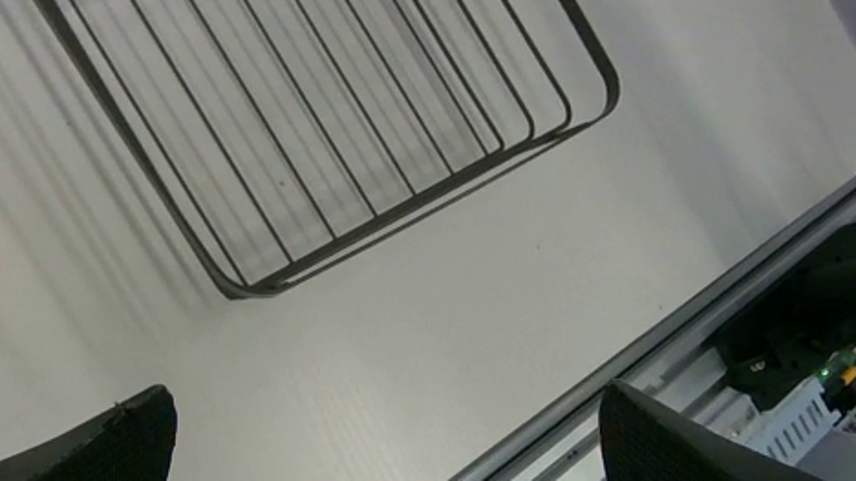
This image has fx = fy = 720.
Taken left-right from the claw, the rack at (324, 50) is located 0.04 meters left.
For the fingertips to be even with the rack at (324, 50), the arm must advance 0.33 meters.
